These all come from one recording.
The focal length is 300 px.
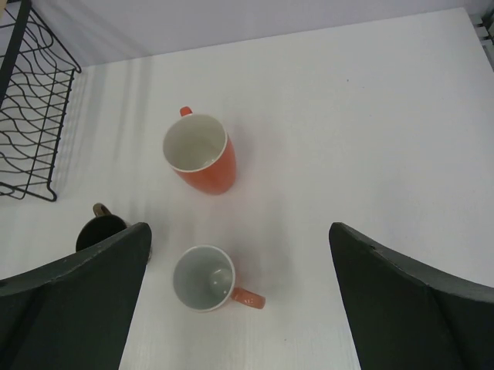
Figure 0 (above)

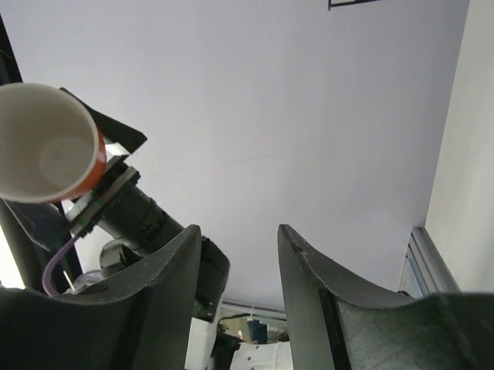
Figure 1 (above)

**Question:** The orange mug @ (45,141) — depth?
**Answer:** 26.3cm

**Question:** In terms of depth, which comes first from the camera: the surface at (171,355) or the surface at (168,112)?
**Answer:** The surface at (171,355)

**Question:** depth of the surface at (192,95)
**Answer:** 64.3cm

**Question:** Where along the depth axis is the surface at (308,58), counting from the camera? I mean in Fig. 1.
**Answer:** 55.6cm

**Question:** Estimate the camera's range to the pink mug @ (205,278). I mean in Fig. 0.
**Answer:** 37.8cm

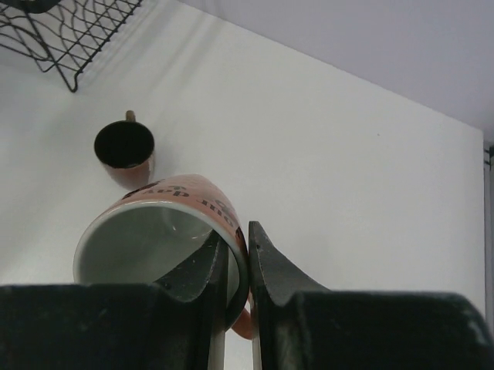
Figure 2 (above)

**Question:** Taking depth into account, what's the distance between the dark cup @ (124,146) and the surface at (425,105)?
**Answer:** 56.0cm

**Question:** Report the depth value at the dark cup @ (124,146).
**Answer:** 38.2cm

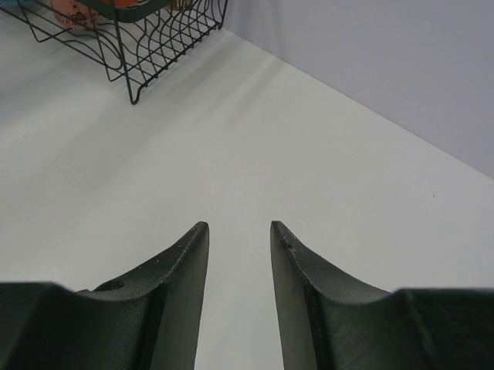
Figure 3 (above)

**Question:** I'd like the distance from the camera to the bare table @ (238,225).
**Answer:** 39.2cm

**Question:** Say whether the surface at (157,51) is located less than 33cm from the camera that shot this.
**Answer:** No

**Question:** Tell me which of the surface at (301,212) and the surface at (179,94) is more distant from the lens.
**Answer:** The surface at (179,94)

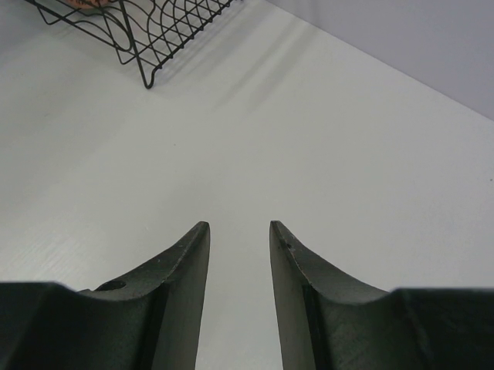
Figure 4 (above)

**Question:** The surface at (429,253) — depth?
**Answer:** 36.1cm

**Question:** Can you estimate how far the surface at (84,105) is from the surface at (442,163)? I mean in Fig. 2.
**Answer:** 60.5cm

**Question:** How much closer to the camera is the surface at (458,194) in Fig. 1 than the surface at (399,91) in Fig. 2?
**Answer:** 15.4cm

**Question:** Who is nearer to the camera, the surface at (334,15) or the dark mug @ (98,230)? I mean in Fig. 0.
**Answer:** The dark mug @ (98,230)

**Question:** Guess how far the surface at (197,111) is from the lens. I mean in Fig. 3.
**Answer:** 48.1cm

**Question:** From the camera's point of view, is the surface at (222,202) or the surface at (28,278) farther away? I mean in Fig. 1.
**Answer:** The surface at (28,278)

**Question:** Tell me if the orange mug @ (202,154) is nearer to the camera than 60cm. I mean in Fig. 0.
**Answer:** Yes

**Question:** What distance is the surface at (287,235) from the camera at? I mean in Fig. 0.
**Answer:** 40.1cm

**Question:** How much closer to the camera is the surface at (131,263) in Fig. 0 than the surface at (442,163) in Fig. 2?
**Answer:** 40.9cm

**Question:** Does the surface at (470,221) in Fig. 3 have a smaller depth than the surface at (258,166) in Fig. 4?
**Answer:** No

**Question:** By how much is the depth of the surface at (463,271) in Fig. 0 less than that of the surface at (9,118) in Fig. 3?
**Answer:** 5.6cm

